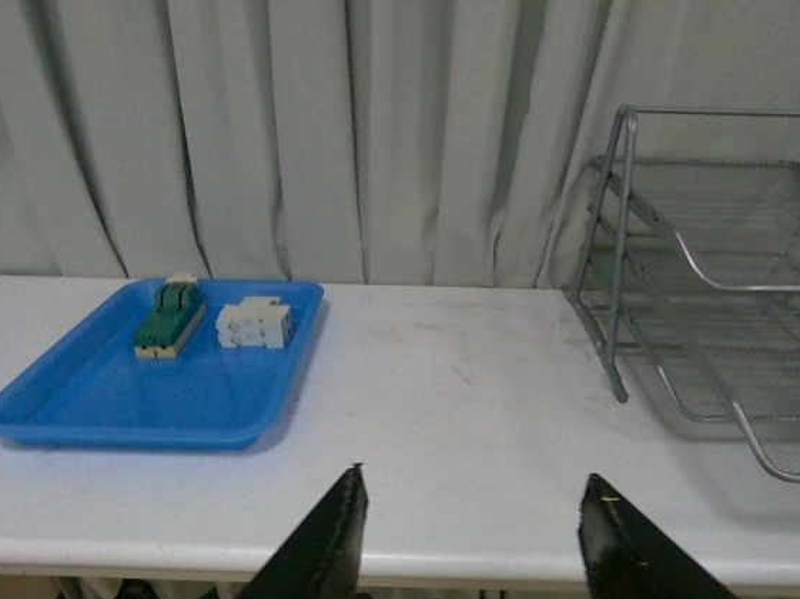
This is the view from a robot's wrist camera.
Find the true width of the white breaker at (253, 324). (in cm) 8.2 cm
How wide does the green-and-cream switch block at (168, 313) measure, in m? 0.057 m
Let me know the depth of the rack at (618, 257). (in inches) 23.0 in
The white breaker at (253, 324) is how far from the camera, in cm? 63.8 cm
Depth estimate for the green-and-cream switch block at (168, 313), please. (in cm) 66.6 cm
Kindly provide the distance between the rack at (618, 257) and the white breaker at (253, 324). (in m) 0.400 m
